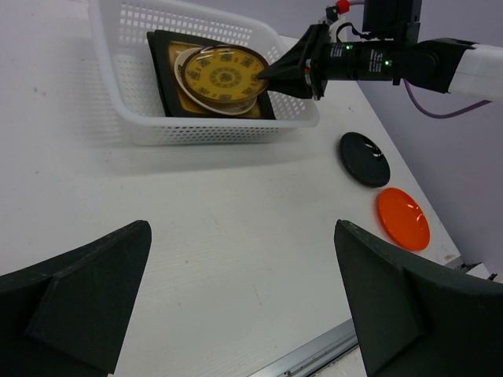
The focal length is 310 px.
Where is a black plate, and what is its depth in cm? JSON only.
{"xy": [364, 159], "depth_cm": 69.5}
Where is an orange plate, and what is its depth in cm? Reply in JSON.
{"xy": [403, 218], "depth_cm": 66.4}
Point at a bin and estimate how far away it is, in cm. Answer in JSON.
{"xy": [196, 129], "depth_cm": 44.3}
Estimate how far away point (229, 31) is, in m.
0.58
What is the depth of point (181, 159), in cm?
48.2
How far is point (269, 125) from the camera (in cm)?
46.6
